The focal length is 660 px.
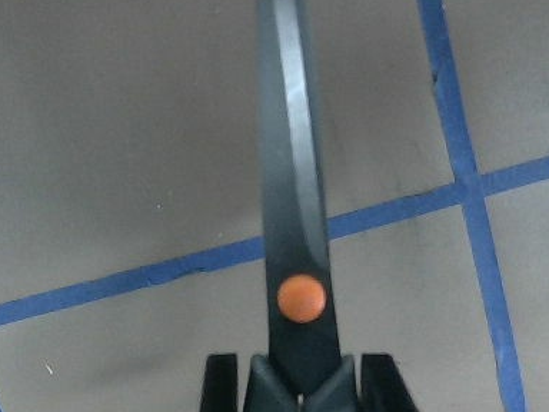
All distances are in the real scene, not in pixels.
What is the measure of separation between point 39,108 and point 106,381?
0.412 feet

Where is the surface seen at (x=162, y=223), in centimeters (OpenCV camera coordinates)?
(-4.9, 0.8, 28.8)

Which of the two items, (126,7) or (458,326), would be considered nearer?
(126,7)

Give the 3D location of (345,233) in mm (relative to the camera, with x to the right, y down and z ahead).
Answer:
(31, 12, 290)

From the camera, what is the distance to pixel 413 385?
30.2cm

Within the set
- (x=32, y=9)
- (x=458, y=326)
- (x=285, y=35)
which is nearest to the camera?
(x=285, y=35)

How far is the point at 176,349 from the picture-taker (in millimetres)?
297

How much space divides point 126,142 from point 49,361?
0.350ft

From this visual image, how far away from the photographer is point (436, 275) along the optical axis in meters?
0.295

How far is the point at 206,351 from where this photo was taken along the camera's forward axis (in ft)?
0.975

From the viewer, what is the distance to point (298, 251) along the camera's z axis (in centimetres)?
14.1

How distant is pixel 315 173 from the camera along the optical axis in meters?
0.140

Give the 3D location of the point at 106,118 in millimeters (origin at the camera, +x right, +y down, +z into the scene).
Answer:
(-71, -37, 280)

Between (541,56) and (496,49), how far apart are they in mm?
19

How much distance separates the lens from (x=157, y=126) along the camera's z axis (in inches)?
11.08

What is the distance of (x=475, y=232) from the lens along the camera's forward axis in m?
0.292

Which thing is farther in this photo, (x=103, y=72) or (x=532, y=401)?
(x=532, y=401)

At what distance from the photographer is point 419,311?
297 mm

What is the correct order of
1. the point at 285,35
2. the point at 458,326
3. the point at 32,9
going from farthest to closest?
the point at 458,326 > the point at 32,9 > the point at 285,35

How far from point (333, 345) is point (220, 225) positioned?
0.498ft

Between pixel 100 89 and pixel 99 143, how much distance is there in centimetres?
2.3

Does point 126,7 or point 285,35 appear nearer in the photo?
point 285,35
